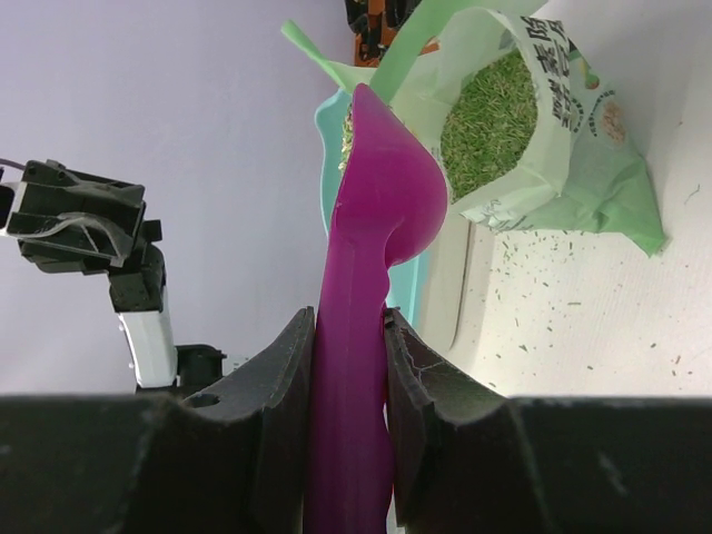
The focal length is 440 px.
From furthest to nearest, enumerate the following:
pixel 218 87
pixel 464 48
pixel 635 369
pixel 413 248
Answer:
pixel 218 87 → pixel 635 369 → pixel 464 48 → pixel 413 248

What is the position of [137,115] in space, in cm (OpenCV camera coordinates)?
(-45.1, -31.6, 88.8)

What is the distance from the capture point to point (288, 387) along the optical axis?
0.267ft

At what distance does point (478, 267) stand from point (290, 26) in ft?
1.347

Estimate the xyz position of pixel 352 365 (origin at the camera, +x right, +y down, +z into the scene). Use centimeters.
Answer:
(-0.1, 2.7, 11.9)

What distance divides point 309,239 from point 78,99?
553 mm

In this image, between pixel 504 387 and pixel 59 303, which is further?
pixel 59 303

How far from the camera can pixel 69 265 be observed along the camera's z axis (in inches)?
19.10

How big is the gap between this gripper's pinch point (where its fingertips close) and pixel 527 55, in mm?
213

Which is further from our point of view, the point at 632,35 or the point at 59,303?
the point at 59,303

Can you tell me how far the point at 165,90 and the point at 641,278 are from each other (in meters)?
0.908

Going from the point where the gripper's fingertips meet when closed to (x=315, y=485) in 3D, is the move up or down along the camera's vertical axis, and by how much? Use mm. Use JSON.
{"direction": "down", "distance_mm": 36}

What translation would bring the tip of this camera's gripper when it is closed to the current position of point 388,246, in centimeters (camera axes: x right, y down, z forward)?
(1.4, -2.5, 1.6)

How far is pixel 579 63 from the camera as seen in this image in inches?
13.70

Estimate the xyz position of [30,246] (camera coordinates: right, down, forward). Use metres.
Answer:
(-0.339, -0.023, 0.448)

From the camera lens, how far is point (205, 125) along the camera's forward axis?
36.67 inches

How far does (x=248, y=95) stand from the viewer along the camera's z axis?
3.090ft

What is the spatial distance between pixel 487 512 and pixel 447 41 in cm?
27.4

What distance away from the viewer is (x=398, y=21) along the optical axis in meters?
0.719

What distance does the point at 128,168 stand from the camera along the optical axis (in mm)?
909

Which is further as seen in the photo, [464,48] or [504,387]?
[504,387]

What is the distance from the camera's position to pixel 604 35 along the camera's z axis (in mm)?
404

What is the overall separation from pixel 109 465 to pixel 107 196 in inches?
16.11

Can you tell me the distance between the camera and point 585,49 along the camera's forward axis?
0.425 meters

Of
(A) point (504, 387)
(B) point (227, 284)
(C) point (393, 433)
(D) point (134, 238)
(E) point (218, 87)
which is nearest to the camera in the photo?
(C) point (393, 433)

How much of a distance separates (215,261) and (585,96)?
33.44 inches

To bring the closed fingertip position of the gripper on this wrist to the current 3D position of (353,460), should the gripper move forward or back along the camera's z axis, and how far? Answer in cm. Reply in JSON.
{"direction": "back", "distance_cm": 4.3}
